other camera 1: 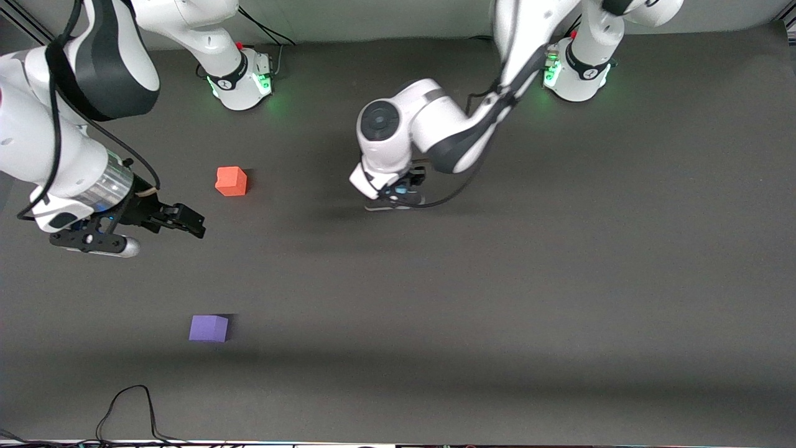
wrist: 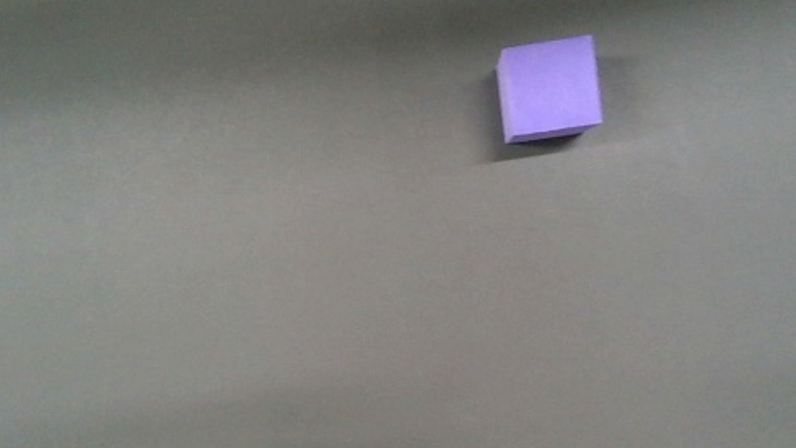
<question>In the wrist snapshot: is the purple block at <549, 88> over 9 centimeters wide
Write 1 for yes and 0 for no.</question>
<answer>0</answer>
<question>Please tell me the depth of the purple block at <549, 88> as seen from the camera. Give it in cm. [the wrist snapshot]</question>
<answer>43.2</answer>
